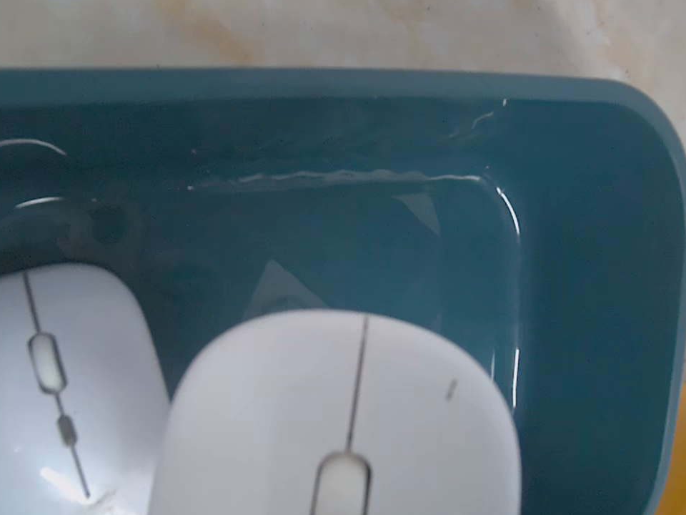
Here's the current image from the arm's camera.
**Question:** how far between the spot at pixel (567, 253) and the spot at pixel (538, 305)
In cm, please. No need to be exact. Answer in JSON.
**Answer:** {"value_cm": 2}

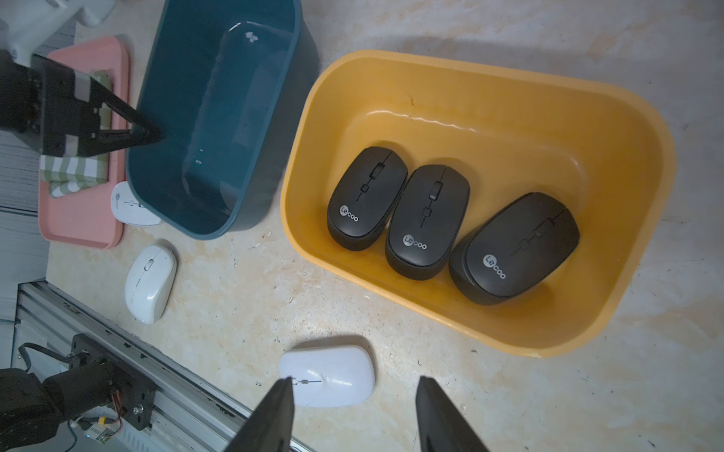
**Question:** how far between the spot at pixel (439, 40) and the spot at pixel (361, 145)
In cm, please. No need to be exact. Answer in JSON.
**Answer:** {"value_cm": 11}

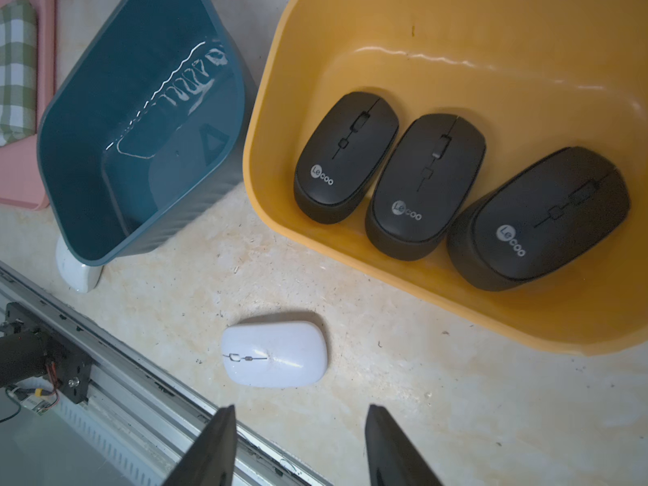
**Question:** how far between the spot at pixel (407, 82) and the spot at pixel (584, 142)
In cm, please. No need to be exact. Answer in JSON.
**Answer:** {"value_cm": 12}

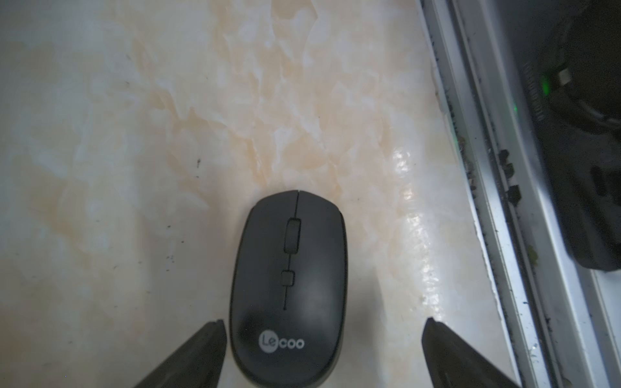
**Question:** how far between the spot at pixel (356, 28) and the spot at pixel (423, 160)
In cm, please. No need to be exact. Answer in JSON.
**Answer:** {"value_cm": 9}

